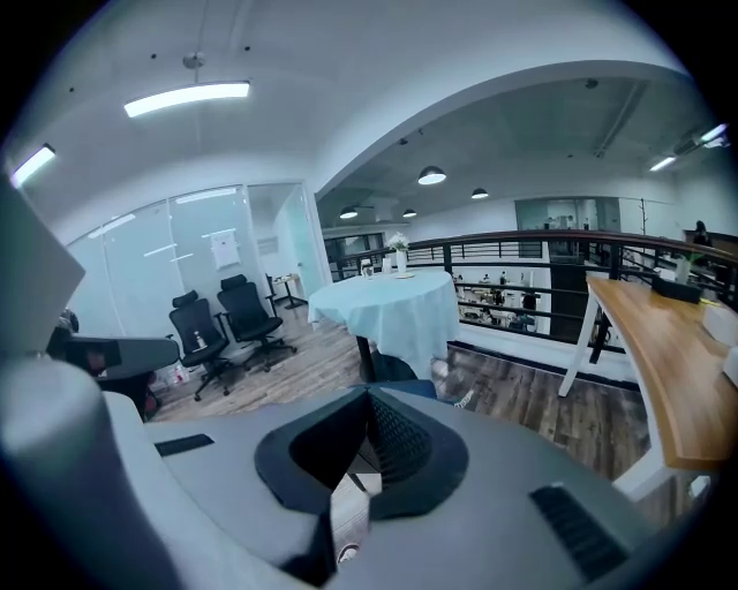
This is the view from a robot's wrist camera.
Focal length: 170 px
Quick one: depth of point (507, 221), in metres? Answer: Somewhere near 4.30 m.
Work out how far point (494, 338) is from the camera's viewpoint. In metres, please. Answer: Roughly 1.30 m.
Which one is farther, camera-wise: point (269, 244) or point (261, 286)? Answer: Point (269, 244) is further.
